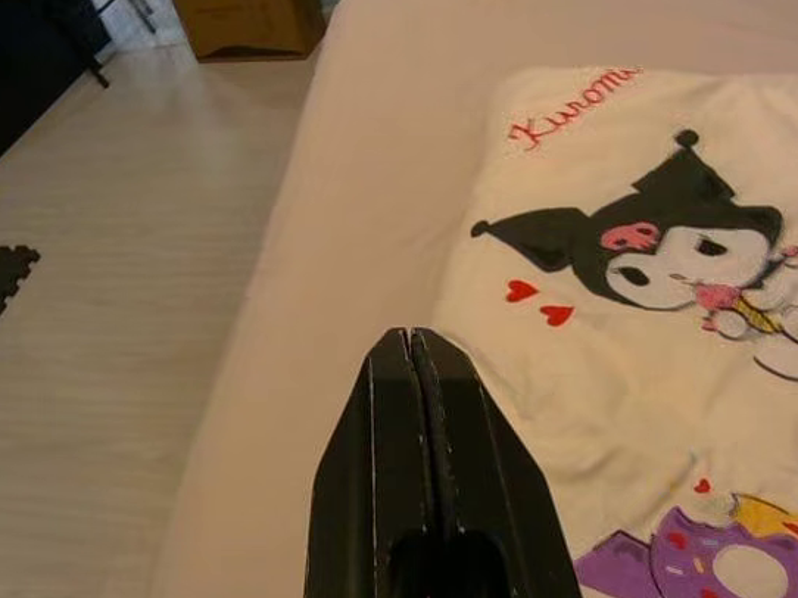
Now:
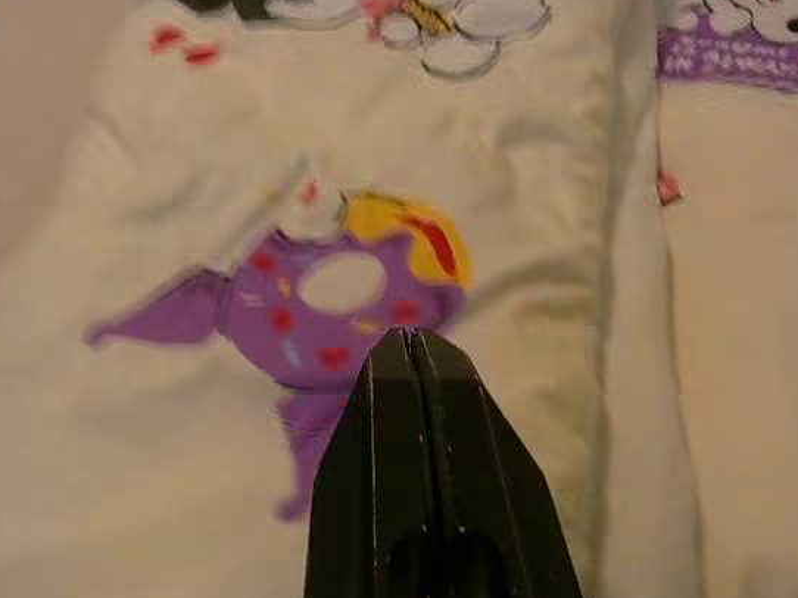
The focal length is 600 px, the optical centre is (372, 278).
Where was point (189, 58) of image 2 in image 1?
[547, 317]
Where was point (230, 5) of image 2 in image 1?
[570, 269]
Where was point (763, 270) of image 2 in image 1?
out of view
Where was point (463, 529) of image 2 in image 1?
on the gripper
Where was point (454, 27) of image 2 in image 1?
[780, 330]
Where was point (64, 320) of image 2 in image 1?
hidden
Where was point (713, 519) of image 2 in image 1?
out of view
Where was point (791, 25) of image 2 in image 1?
out of view
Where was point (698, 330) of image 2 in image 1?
out of view
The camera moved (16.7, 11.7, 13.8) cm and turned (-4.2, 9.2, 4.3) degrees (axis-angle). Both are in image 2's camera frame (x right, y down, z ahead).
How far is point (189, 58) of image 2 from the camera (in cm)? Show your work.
Same point in image 1: (547, 317)
Lens distortion: small
Without the rotation = (547, 317) rotated by (4.2, -9.2, -4.3) degrees = (447, 263)
Disparity in x = 447 − 189 = 258 px
Pixels from centre = 447 − 372 = 75 px
Depth = (focal length × move right − pixels from centre × move ahead) ÷ disparity = (600 × 16.7 − 75 × 13.8) ÷ 258 = (10020 − 1035) ÷ 258 = 8985 ÷ 258 = 34.8 cm
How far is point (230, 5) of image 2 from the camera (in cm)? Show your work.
Same point in image 1: (570, 269)
Lens distortion: small
Without the rotation = (570, 269) rotated by (4.2, -9.2, -4.3) degrees = (466, 215)
Disparity in x = 466 − 230 = 236 px
Pixels from centre = 466 − 372 = 94 px
Depth = (focal length × move right − pixels from centre × move ahead) ÷ disparity = (600 × 16.7 − 94 × 13.8) ÷ 236 = (10020 − 1297.2) ÷ 236 = 8722.8 ÷ 236 = 37.0 cm
